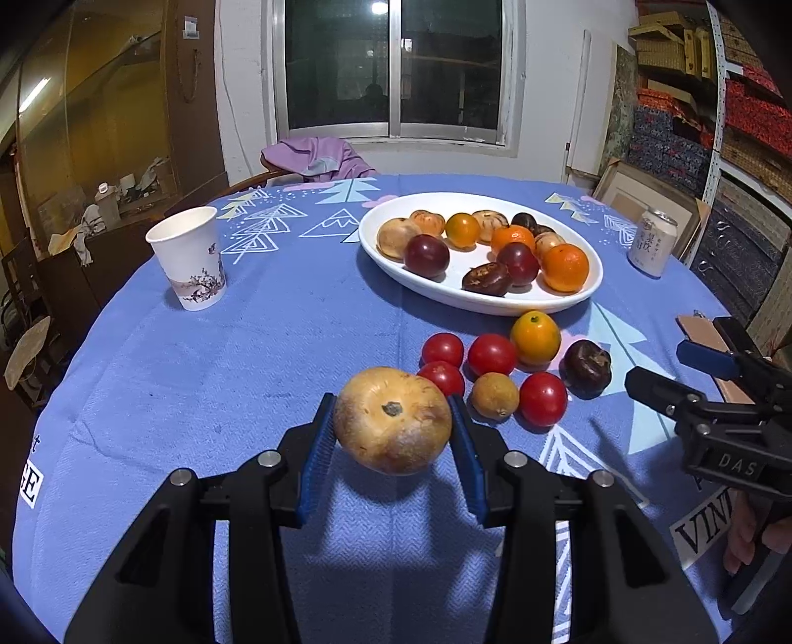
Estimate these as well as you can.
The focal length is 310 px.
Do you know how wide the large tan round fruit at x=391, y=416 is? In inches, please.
About 1.7 inches
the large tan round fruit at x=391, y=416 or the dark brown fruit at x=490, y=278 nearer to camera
The large tan round fruit
